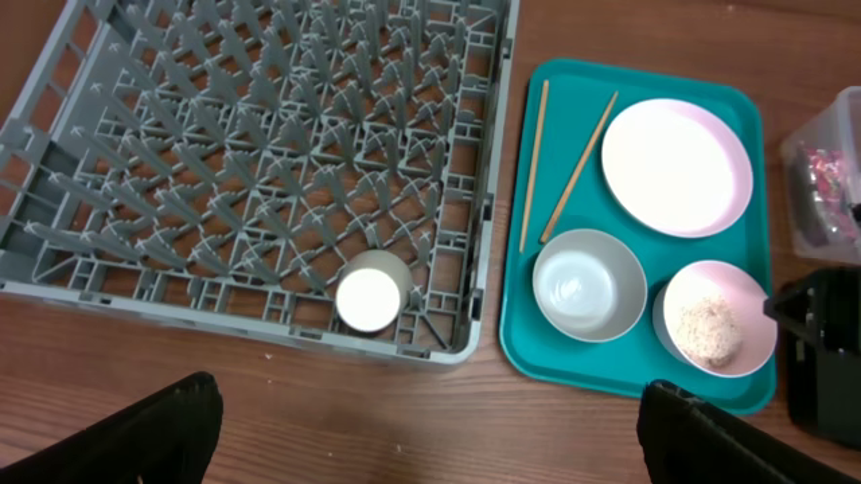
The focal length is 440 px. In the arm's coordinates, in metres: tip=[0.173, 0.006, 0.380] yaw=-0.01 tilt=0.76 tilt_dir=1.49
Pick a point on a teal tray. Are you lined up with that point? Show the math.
Teal tray: pixel (614, 367)
Going straight down, the gripper lands at: (406, 384)
Gap right in the image ≈ 0.225 m
Gap up in the image ≈ 0.018 m
Image right, in the arm's axes = (cos(yaw), sin(yaw)) = (cos(-0.01), sin(-0.01)) = (1.000, -0.010)
Image up, in the arm's axes = (-sin(yaw), cos(yaw)) = (0.010, 1.000)
Move = gap right · image right + gap up · image up = 0.225 · (1.000, -0.010) + 0.018 · (0.010, 1.000) = (0.225, 0.016) m
Goal = tip + move = (0.173, 0.006) + (0.225, 0.016) = (0.398, 0.022) m
Distance to move = √(0.225² + 0.016²) = 0.226 m
Lined up (within 0.02 m)? 0.226 ≥ 0.02, so no
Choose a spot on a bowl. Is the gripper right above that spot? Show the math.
Bowl: pixel (589, 289)
Going straight down, the gripper lands at: (406, 384)
Gap right in the image ≈ 0.204 m
Gap up in the image ≈ 0.103 m
Image right, in the arm's axes = (cos(yaw), sin(yaw)) = (cos(-0.01), sin(-0.01)) = (1.000, -0.010)
Image up, in the arm's axes = (-sin(yaw), cos(yaw)) = (0.010, 1.000)
Move = gap right · image right + gap up · image up = 0.204 · (1.000, -0.010) + 0.103 · (0.010, 1.000) = (0.205, 0.101) m
Goal = tip + move = (0.173, 0.006) + (0.205, 0.101) = (0.378, 0.107) m
Distance to move = √(0.205² + 0.101²) = 0.229 m
Lined up (within 0.02 m)? 0.229 ≥ 0.02, so no
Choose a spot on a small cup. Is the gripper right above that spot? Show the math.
Small cup: pixel (374, 284)
Going straight down, the gripper lands at: (406, 384)
Gap right in the image ≈ -0.031 m
Gap up in the image ≈ 0.084 m
Image right, in the arm's axes = (cos(yaw), sin(yaw)) = (cos(-0.01), sin(-0.01)) = (1.000, -0.010)
Image up, in the arm's axes = (-sin(yaw), cos(yaw)) = (0.010, 1.000)
Move = gap right · image right + gap up · image up = -0.031 · (1.000, -0.010) + 0.084 · (0.010, 1.000) = (-0.030, 0.084) m
Goal = tip + move = (0.173, 0.006) + (-0.030, 0.084) = (0.143, 0.090) m
Distance to move = √((-0.030)² + 0.084²) = 0.089 m
Lined up (within 0.02 m)? 0.089 ≥ 0.02, so no
